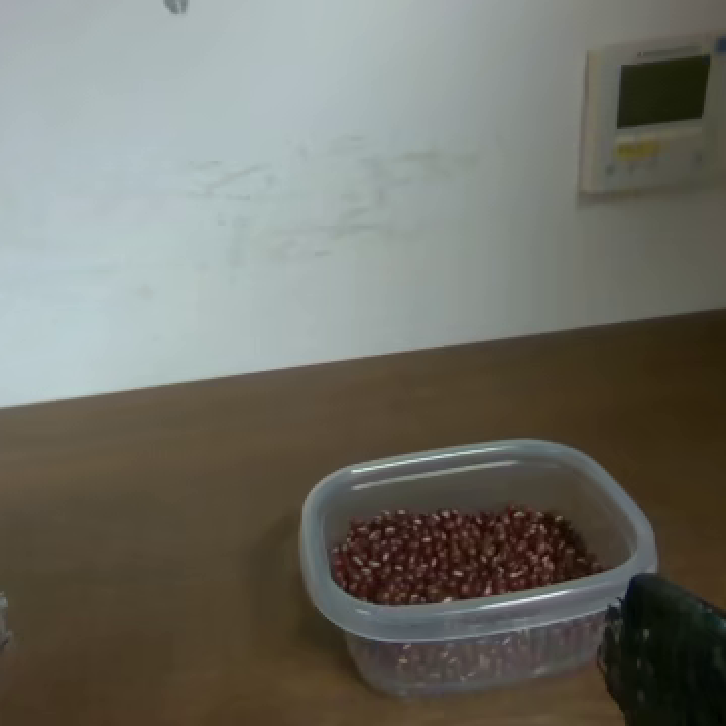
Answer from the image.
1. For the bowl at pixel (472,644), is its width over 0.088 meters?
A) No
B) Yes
B)
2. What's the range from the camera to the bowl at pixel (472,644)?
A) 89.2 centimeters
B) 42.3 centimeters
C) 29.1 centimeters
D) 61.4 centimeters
C)
